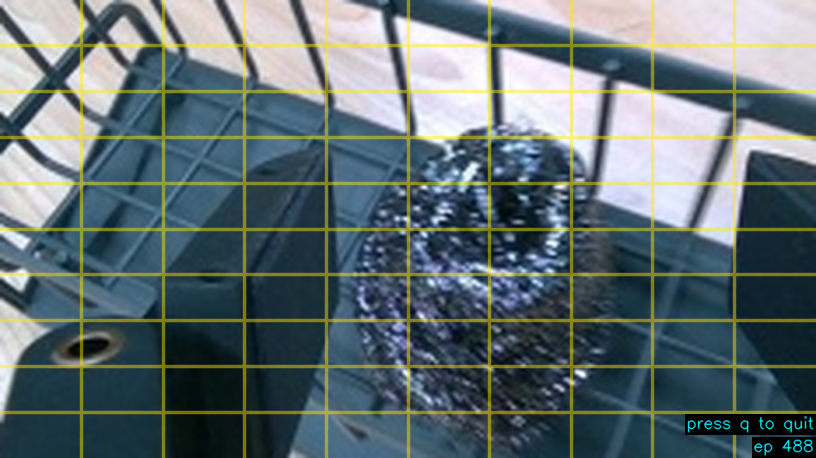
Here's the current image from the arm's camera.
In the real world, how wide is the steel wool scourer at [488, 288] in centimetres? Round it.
5 cm
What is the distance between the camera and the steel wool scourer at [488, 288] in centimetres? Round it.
13 cm
